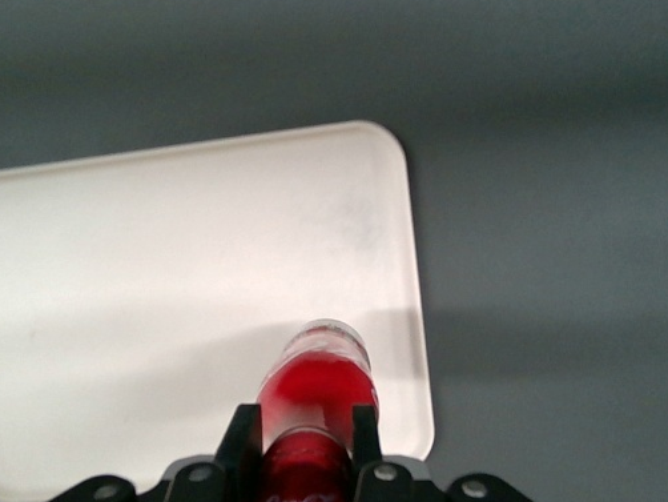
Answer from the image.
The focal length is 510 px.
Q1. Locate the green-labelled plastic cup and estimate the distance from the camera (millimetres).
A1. No green-labelled plastic cup in view, so I can't say.

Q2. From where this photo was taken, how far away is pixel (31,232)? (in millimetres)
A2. ~394 mm

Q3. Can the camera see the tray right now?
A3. Yes

